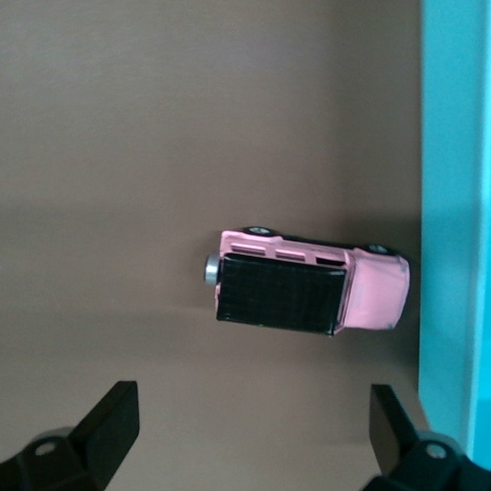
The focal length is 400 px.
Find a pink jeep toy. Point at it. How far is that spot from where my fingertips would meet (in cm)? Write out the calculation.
Where the fingertips would meet: pixel (257, 391), depth ≈ 16.4 cm
Pink jeep toy: pixel (275, 280), depth ≈ 23.2 cm
Forward = object depth − fingertip depth = 23.2 − 16.4 = 6.8 cm
Right of the fingertips ≈ 0.6 cm
Down from the fingertips ≈ -4.0 cm
Straight-line distance = √(forward² + right² + down²) = √(6.8² + 0.6² + (-4.0)²) = 7.9 cm
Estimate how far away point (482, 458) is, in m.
0.254
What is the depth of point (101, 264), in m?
0.272
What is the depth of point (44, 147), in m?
0.250
